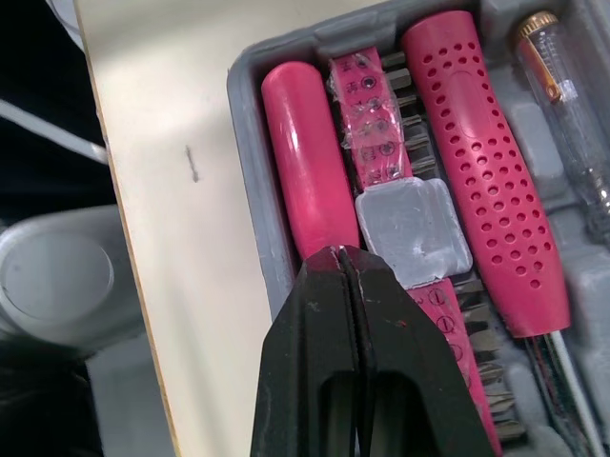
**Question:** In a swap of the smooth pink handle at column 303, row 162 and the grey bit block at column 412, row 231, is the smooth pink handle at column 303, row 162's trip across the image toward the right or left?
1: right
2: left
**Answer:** 1

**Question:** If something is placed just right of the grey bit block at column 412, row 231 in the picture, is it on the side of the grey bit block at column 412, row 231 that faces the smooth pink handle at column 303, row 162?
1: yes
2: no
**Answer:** 2

